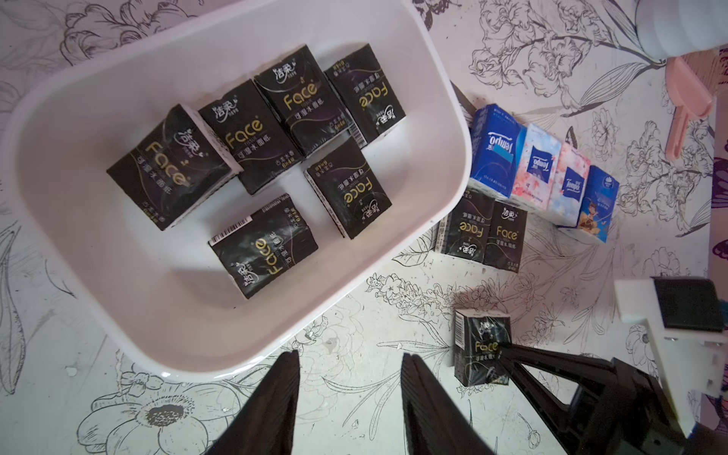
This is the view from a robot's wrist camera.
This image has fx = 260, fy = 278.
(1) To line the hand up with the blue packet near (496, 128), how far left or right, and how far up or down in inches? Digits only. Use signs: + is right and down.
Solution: (5, -2)
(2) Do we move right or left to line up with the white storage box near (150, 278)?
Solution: left
